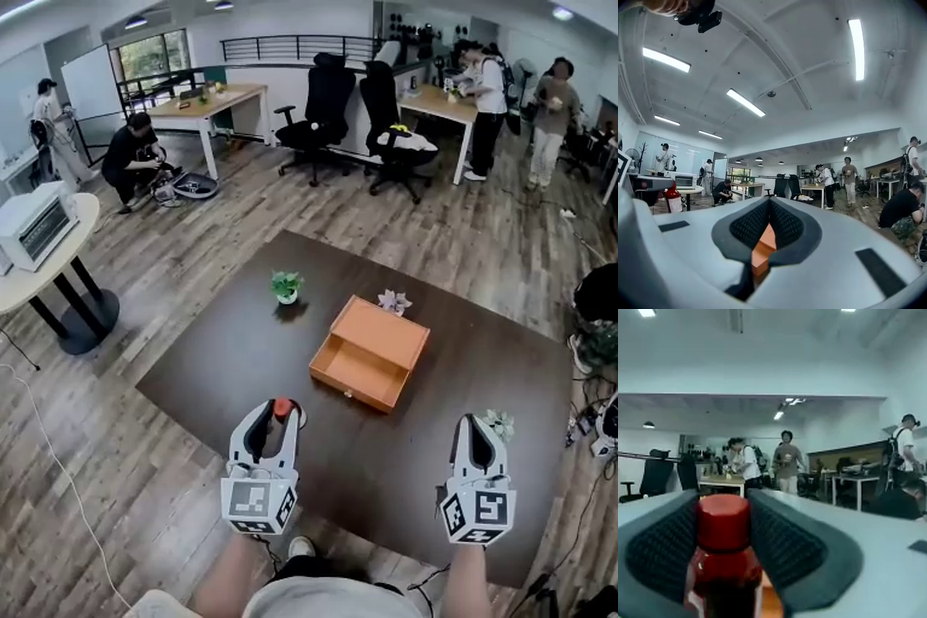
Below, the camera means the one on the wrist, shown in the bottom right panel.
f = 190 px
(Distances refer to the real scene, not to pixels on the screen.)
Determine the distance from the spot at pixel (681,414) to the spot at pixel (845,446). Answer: 4.74 m
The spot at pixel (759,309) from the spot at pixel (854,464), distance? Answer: 4.30 m
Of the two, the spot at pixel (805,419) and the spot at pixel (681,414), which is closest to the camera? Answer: the spot at pixel (681,414)
